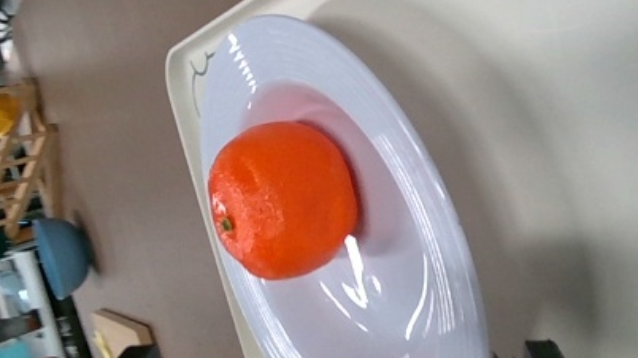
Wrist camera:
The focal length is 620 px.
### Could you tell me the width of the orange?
6.7 centimetres

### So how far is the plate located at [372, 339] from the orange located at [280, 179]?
11.3 centimetres

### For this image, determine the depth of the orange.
26.6 centimetres

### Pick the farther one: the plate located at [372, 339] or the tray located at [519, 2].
the plate

